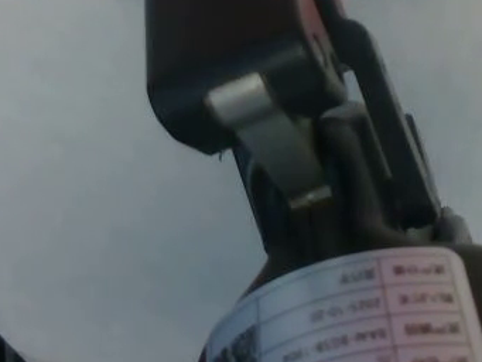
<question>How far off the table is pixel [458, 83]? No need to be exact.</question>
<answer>0.00 meters.</answer>
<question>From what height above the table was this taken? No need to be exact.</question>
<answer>0.31 meters.</answer>
